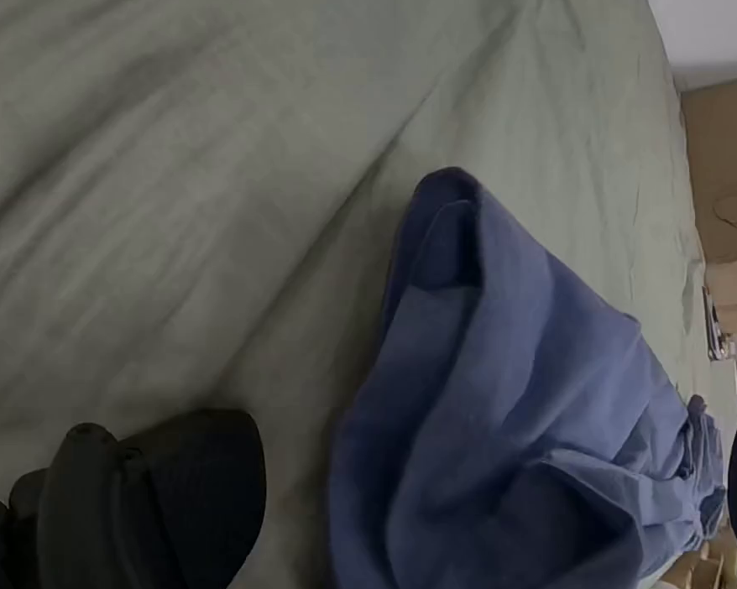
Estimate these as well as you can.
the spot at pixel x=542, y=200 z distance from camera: 22cm
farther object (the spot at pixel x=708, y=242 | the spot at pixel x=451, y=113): the spot at pixel x=708, y=242
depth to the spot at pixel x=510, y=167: 20cm
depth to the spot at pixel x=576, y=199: 26cm
